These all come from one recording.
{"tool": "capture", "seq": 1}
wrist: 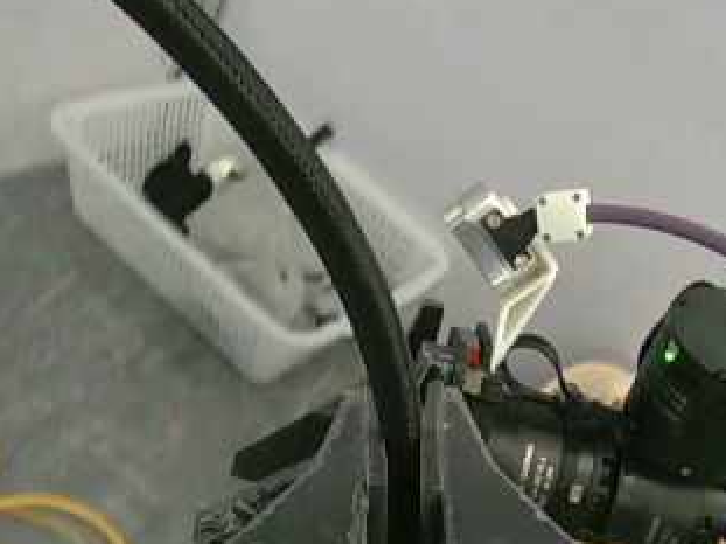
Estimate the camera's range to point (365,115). approx. 95.7 centimetres
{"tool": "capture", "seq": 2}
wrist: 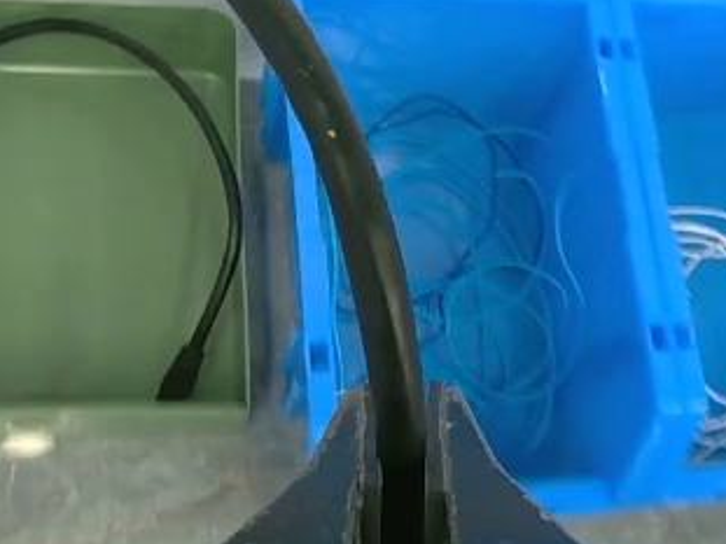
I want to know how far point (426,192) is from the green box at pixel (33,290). approx. 20.1 centimetres
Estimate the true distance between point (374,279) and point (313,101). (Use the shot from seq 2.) approx. 2.1 centimetres
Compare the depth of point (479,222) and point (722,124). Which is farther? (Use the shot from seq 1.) point (722,124)
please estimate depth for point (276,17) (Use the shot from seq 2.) approx. 10.6 centimetres
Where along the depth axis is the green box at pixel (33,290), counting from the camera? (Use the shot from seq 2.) approx. 44.5 centimetres
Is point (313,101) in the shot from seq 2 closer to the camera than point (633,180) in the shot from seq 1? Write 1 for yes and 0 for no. 1
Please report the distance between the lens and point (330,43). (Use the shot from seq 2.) approx. 42.9 centimetres
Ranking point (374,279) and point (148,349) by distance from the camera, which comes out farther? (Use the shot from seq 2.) point (148,349)
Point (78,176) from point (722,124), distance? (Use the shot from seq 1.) approx. 57.5 centimetres
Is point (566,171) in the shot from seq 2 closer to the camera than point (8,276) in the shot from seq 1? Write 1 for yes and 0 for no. 1
